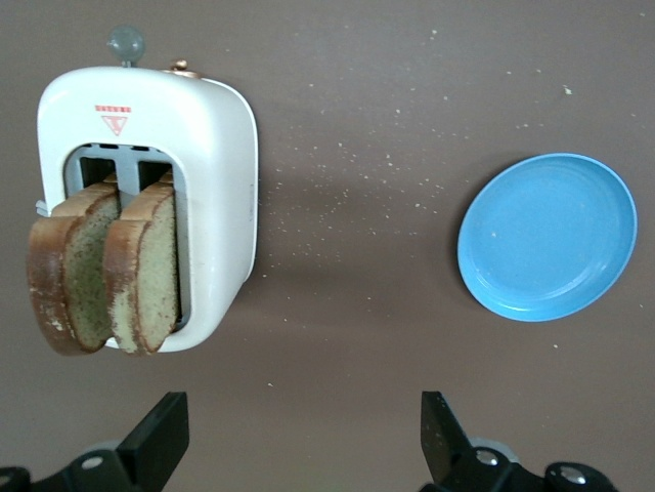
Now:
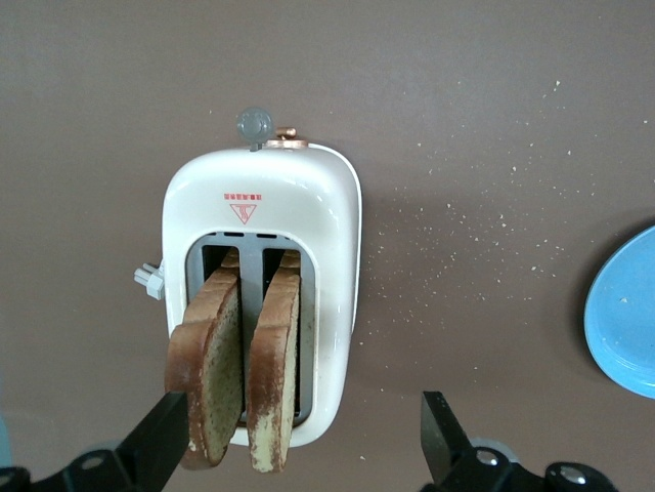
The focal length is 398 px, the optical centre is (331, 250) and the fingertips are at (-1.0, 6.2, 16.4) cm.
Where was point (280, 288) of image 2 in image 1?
[150, 194]
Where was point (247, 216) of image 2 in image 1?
[119, 128]
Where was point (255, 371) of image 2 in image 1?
[110, 253]
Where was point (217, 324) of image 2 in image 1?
[86, 222]
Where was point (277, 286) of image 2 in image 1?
[148, 193]
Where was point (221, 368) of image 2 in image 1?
[95, 265]
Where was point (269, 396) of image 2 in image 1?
[123, 275]
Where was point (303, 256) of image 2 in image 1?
[175, 169]
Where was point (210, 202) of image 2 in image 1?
[82, 113]
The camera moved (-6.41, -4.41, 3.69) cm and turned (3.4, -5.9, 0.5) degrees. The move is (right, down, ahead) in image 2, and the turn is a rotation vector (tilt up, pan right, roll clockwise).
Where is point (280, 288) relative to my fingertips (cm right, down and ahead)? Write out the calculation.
Same point in image 1: (150, 194)
Lens distortion: small
Corrected for the turn = (150, 194) rotated by (-3.4, 5.9, -0.5) degrees = (198, 221)
Shift in x = 198 - 280 = -82 px
Pixels from centre = 198 - 331 = -133 px
Depth = (focal length · move right - pixels from centre · move ahead) / shift = (398 · (-6.41) - (-133) · 3.69) / (-82) = (-2551.18 - (-490.77)) / (-82) = -2060.41 / (-82) = 25.1 cm
Right of the camera = (x - centre x) · depth / focal length = (280 - 331) · 25.1 / 398 = -3.2 cm
Down from the camera = (y - centre y) · depth / focal length = (288 - 250) · 25.1 / 398 = 2.4 cm
From the fingertips = (right, down, depth) - fingertips = (-3.2, 2.4, 25.1) - (-1.0, 6.2, 16.4) = (-2.2, -3.8, 8.7) cm
If I closed now, would that point be between the fingertips? no
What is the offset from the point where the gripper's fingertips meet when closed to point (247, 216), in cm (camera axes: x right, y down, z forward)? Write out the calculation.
Same point in image 1: (119, 128)
Lens distortion: small
Corrected for the turn = (119, 128) rotated by (-3.4, 5.9, -0.5) degrees = (171, 160)
Shift in x = 171 - 247 = -76 px
Pixels from centre = 171 - 331 = -160 px
Depth = (focal length · move right - pixels from centre · move ahead) / shift = (398 · (-6.41) - (-160) · 3.69) / (-76) = (-2551.18 - (-590.4)) / (-76) = -1960.78 / (-76) = 25.8 cm
Right of the camera = (x - centre x) · depth / focal length = (247 - 331) · 25.8 / 398 = -5.4 cm
Down from the camera = (y - centre y) · depth / focal length = (216 - 250) · 25.8 / 398 = -2.2 cm
From the fingertips = (right, down, depth) - fingertips = (-5.4, -2.2, 25.8) - (-1.0, 6.2, 16.4) = (-4.4, -8.4, 9.4) cm
If I closed now, would that point be between the fingertips? no
